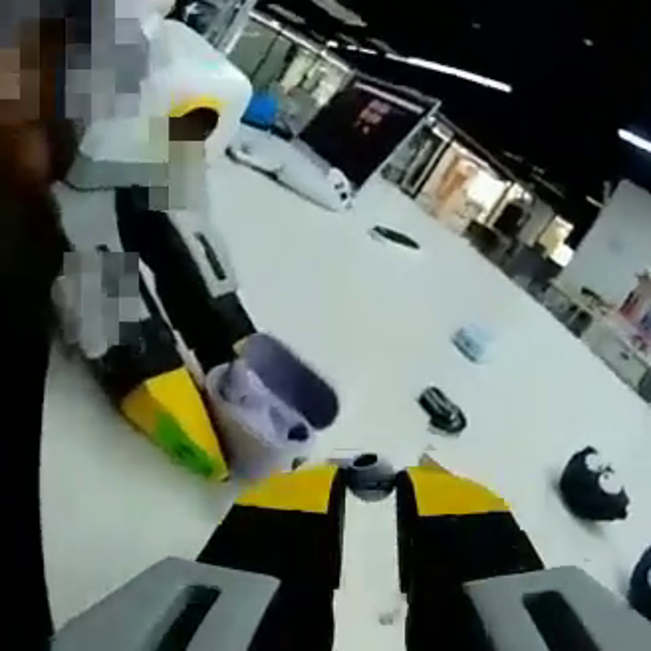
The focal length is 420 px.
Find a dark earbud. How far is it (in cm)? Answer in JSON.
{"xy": [441, 409], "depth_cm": 28.9}
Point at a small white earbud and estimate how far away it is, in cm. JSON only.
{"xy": [368, 469], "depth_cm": 11.5}
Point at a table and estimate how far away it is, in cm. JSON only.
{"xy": [354, 306], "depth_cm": 38.6}
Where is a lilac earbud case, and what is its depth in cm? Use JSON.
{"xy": [266, 390], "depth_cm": 15.2}
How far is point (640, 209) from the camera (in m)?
4.621
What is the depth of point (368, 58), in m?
5.504
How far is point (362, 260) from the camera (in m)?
0.532
